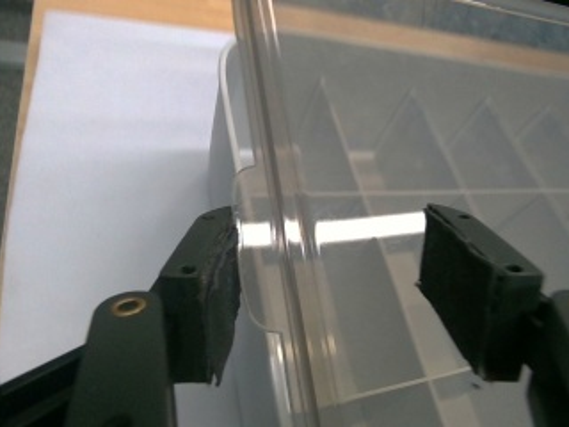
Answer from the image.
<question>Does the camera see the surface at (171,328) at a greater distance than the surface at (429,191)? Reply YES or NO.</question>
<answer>NO</answer>
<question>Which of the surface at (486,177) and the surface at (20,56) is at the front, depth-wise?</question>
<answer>The surface at (486,177) is closer.</answer>
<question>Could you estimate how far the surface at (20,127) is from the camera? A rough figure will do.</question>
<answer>Close to 22 cm.</answer>
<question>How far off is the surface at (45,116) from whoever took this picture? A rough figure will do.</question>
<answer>That's 21 cm.</answer>
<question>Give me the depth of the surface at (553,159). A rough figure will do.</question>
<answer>Roughly 24 cm from the viewpoint.</answer>
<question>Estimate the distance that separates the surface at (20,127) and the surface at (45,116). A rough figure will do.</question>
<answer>Straight line: 2 cm.</answer>
